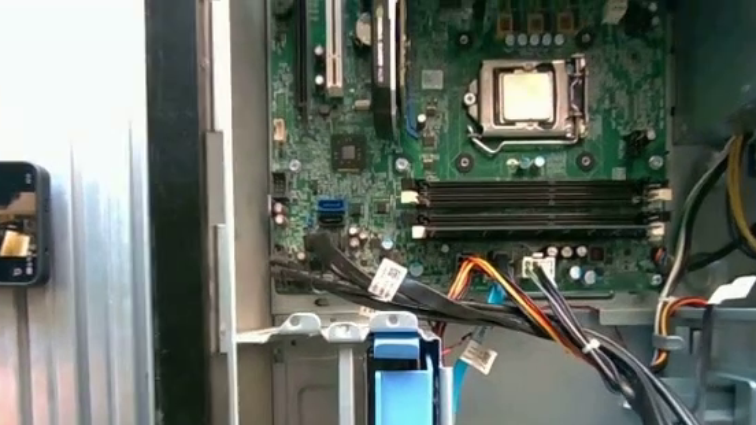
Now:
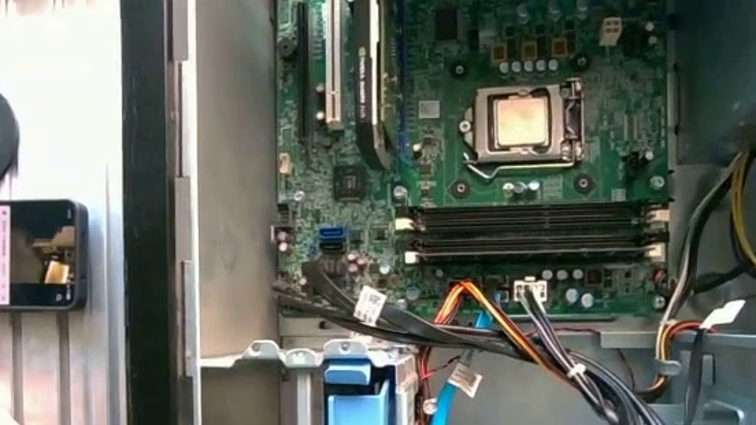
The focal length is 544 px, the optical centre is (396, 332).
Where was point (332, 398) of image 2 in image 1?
[379, 373]
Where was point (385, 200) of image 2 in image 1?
[386, 173]
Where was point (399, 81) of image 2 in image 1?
[410, 47]
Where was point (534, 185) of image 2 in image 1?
[540, 161]
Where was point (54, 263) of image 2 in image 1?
[11, 234]
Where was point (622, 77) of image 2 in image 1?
[624, 56]
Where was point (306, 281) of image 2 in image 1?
[304, 256]
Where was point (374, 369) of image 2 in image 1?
[423, 343]
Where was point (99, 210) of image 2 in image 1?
[63, 175]
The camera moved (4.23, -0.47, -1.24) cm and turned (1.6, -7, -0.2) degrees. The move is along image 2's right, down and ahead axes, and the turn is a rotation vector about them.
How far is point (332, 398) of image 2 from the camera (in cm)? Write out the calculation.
In image 1: (379, 373)
Lens distortion: small
Without the rotation = (379, 373) rotated by (-1.6, 7, 0.2) degrees = (445, 389)
Shift in x = 445 - 332 = 113 px
Pixels from centre = 445 - 396 = 49 px
Depth = (focal length · move right - pixels from centre · move ahead) / shift = (544 · 4.23 - 49 · (-1.24)) / 113 = (2301.12 - (-60.76)) / 113 = 2361.88 / 113 = 20.9 cm
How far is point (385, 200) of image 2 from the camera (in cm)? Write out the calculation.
In image 1: (386, 173)
Lens distortion: small
Without the rotation = (386, 173) rotated by (-1.6, 7, 0.2) degrees = (453, 189)
Shift in x = 453 - 385 = 68 px
Pixels from centre = 453 - 396 = 57 px
Depth = (focal length · move right - pixels from centre · move ahead) / shift = (544 · 4.23 - 57 · (-1.24)) / 68 = (2301.12 - (-70.68)) / 68 = 2371.8 / 68 = 34.9 cm
